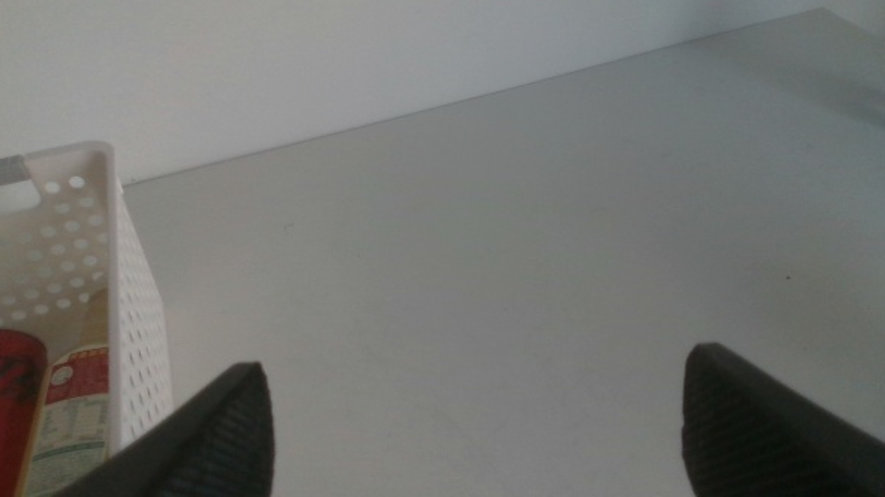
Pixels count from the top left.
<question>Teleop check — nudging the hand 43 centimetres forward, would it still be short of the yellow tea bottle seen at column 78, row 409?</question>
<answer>No.</answer>
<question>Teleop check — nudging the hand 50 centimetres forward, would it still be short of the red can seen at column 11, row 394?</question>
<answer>No.</answer>
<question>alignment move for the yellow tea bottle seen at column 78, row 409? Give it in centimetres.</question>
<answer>Left 20.6 centimetres, then down 14.6 centimetres.</answer>
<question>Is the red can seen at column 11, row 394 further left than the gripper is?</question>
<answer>Yes.</answer>
